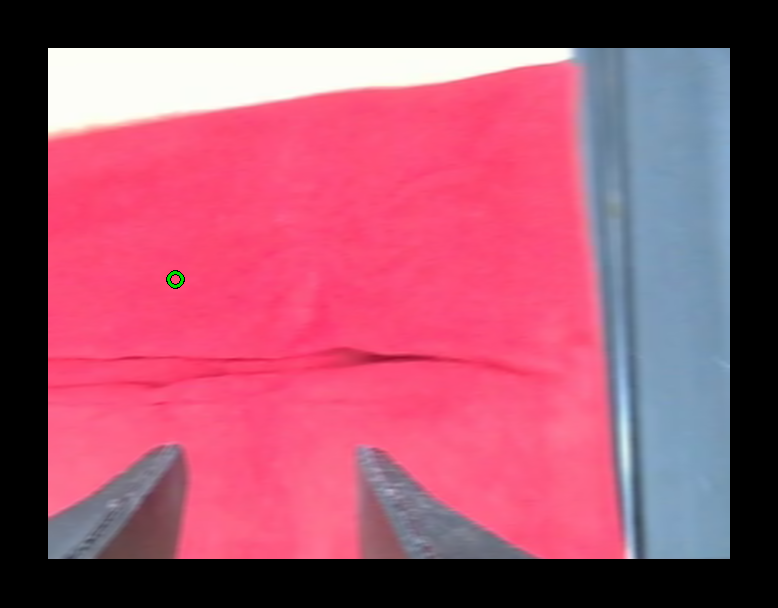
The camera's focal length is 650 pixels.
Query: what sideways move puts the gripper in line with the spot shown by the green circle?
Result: 50 mm to the left
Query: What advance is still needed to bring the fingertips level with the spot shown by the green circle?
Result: 154 mm
